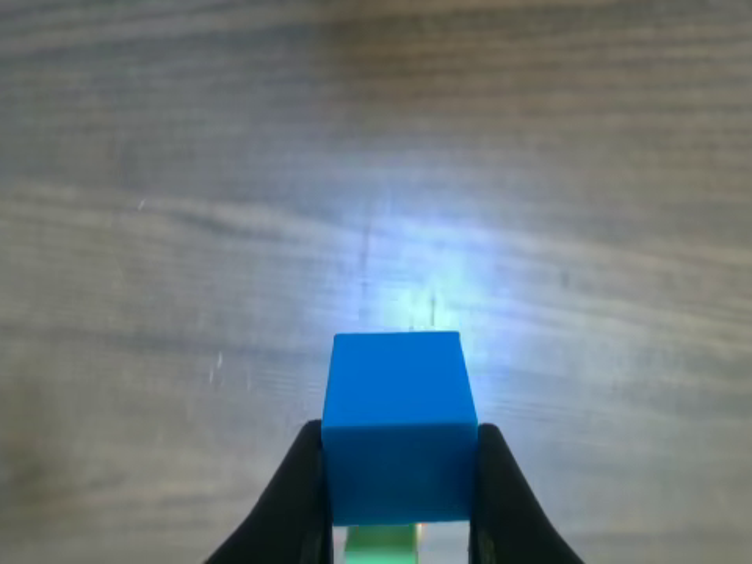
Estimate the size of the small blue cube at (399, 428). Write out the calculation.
True size ~ 3.5 cm
Edges: (399, 334), (399, 524)
Apparent size = 524 - 334 = 190 px
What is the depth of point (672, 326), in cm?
26.2
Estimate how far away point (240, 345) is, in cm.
27.1
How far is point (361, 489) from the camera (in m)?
0.075
